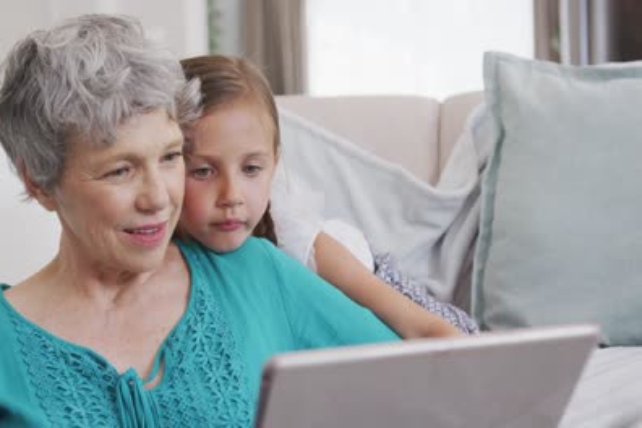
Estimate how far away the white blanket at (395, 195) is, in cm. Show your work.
Edge pixels: (281, 154), (486, 154)
Actual size ≈ 26.7 cm
Apparent size = 486 - 281 = 205 px
Focal length ≈ 1820 px
Depth = focal length × actual size / apparent size = 1820 × 26.7 / 205 = 237.0 cm
